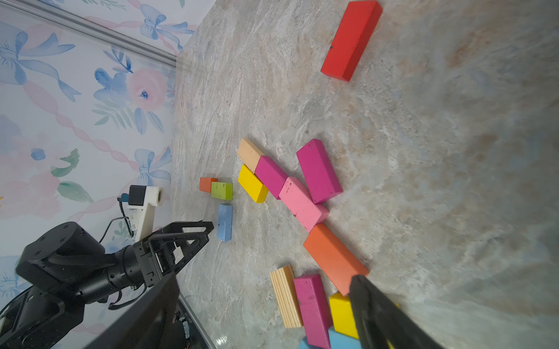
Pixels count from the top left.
Prompt: I need to line up with the orange rectangular wooden block near column 336, row 261. How far sideways?
Response: Right: 6.6 cm

Prompt: my fingertips and the yellow wooden block near column 249, row 181, less than 9 cm apart?
Response: Nope

Prompt: How far is the light-blue block near column 226, row 208 from where the fingertips are?
Response: About 27.3 cm

